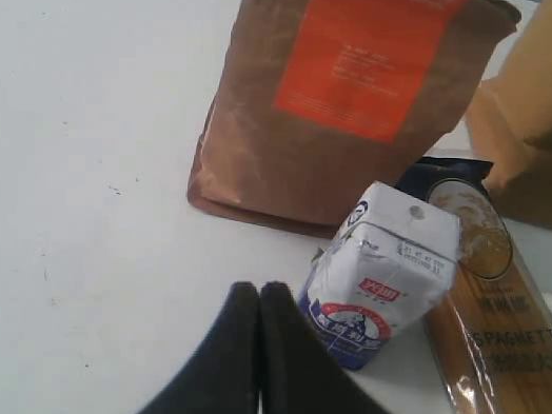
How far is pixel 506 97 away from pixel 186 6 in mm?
282

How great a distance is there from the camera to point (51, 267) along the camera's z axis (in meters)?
0.275

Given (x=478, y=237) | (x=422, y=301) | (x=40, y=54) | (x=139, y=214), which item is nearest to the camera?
(x=422, y=301)

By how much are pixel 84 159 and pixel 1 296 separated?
0.331 feet

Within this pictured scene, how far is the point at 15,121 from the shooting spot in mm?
327

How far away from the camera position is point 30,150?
1.039ft

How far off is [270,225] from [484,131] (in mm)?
202

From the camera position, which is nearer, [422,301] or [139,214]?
[422,301]

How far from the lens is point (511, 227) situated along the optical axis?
0.405 m

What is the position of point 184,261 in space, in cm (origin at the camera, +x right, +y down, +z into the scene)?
(-5.3, 3.2, 30.0)

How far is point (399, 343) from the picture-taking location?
30.9 centimetres

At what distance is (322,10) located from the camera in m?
0.236

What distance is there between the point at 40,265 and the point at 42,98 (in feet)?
0.434

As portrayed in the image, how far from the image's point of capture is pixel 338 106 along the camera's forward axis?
0.261m

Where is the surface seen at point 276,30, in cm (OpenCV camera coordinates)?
(0.0, -8.3, 24.1)

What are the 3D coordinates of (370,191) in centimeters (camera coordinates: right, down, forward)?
(4.3, -0.7, 23.9)

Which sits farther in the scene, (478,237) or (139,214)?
(478,237)

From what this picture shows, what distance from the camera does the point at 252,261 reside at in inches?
12.37

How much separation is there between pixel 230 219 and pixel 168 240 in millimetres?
44

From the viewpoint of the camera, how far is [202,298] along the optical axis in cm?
29.0

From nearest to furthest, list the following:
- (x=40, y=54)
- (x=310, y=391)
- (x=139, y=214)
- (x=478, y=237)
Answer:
(x=310, y=391)
(x=139, y=214)
(x=478, y=237)
(x=40, y=54)

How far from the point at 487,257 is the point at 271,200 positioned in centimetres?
14.0

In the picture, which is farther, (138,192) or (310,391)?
(138,192)
